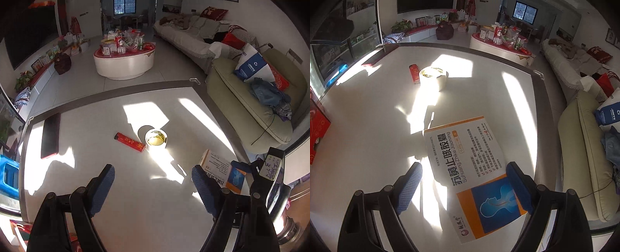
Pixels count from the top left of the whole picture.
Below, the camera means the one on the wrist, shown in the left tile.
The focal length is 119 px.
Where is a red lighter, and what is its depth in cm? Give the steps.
Position in the image: (130, 141)
Opposite edges: (115, 135), (144, 149)
Size in pixels = √((144 − 115)² + (149 − 135)²) = 32 px
Physical size ≈ 7.8 cm
Depth = focal length × physical size / size in pixels = 119 × 7.8 / 32 = 29.0 cm
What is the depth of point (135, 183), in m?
0.232
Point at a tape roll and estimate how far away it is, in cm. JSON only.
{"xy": [156, 137], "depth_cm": 26.8}
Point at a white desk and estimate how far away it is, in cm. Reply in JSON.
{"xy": [146, 193], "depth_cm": 22.3}
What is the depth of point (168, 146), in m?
0.282
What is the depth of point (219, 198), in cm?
6.4
